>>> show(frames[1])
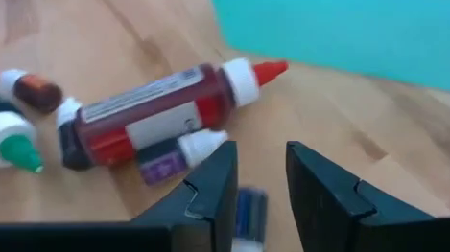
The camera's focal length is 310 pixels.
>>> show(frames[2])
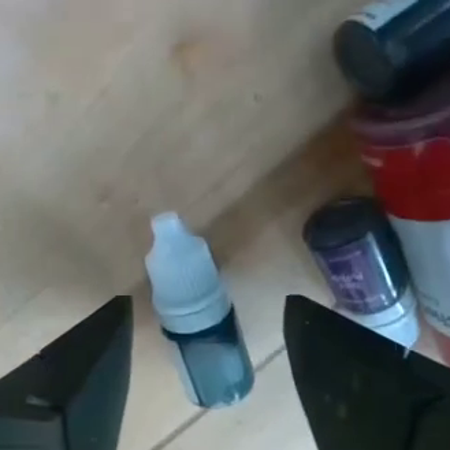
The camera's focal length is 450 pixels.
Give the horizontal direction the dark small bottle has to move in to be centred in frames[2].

left

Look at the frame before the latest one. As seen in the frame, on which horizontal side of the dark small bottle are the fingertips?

right

